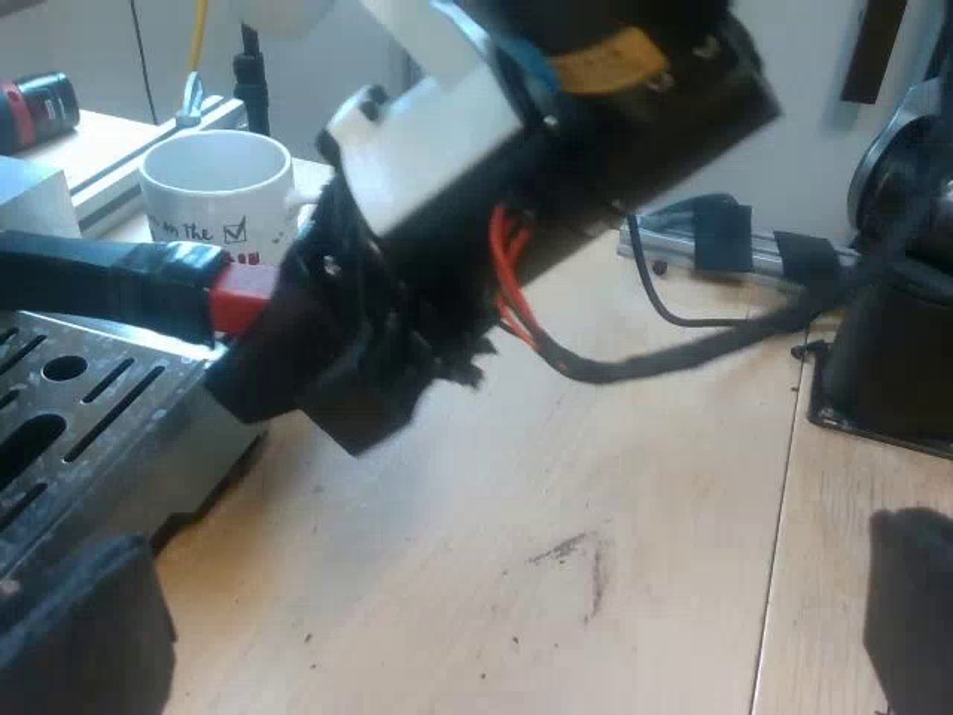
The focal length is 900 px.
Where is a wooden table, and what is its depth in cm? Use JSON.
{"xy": [492, 492], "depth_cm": 44.4}
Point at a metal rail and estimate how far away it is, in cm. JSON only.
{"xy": [776, 253], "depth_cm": 60.9}
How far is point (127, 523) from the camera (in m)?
0.363
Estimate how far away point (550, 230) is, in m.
0.243
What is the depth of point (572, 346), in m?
0.542
